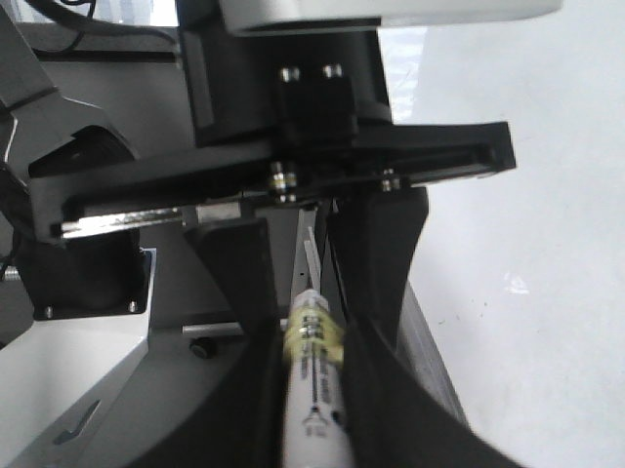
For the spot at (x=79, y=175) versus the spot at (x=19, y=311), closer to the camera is the spot at (x=79, y=175).
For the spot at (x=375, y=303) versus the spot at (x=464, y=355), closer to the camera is the spot at (x=375, y=303).
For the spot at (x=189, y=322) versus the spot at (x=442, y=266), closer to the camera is the spot at (x=442, y=266).
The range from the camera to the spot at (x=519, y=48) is 16.1 inches.
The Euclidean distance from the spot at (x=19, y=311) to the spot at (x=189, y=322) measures 33.0 inches.
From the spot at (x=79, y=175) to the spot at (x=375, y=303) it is 4.0 inches.
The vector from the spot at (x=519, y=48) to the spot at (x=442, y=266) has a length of 8.2 inches.
